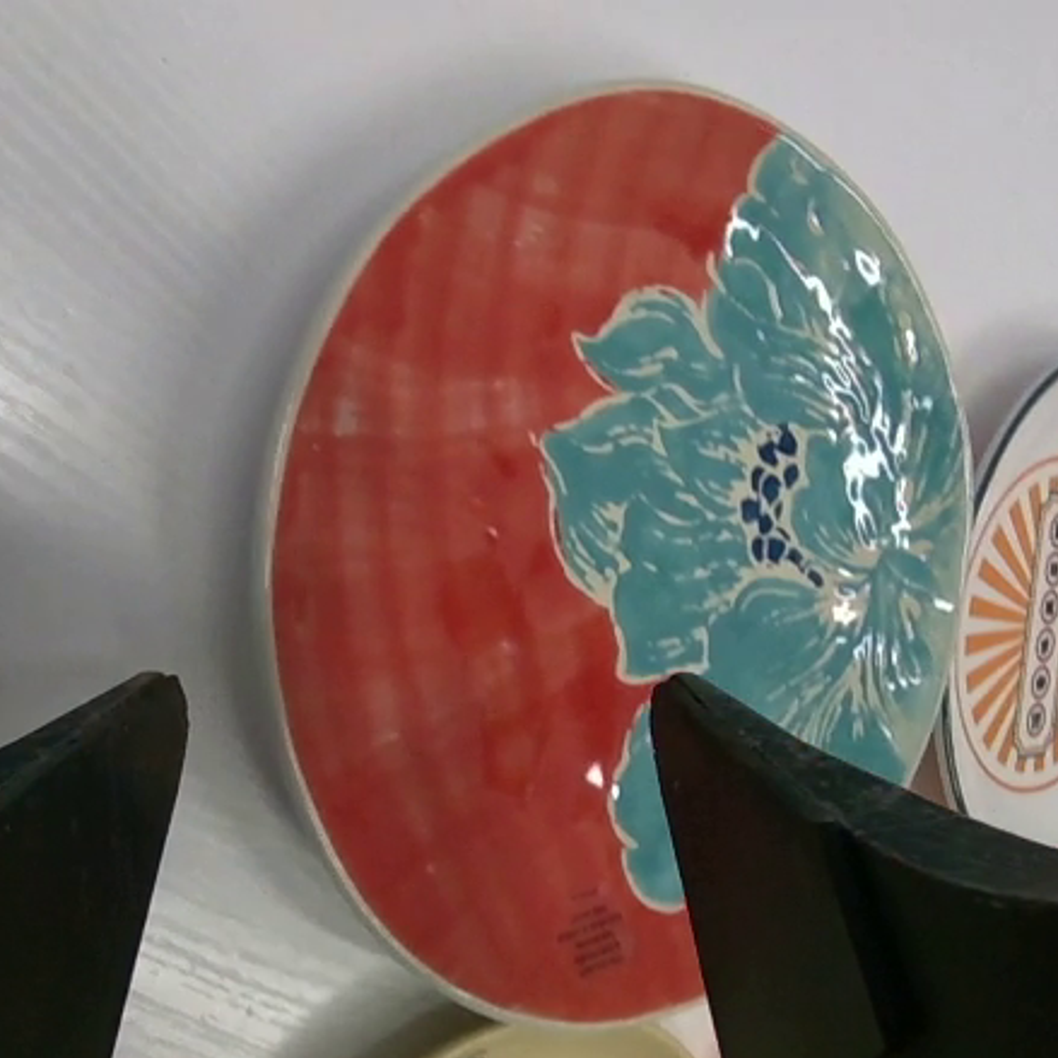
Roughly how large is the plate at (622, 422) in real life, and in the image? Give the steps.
Actual span ≈ 20.7 cm
Opposite edges: (548, 1020), (678, 90)
Span in the image = √((678 − 548)² + (1020 − 90)²) = 939 px
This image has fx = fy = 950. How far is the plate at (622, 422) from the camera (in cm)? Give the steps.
Depth = focal length × actual span ÷ span in the image = 950 × 20.7 ÷ 939 = 20.9 cm
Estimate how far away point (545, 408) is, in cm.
21.1
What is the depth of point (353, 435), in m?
0.177
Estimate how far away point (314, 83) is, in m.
0.188
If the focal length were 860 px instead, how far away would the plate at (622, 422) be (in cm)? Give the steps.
Depth = focal length × actual span ÷ span in the image = 860 × 20.7 ÷ 939 = 19.0 cm
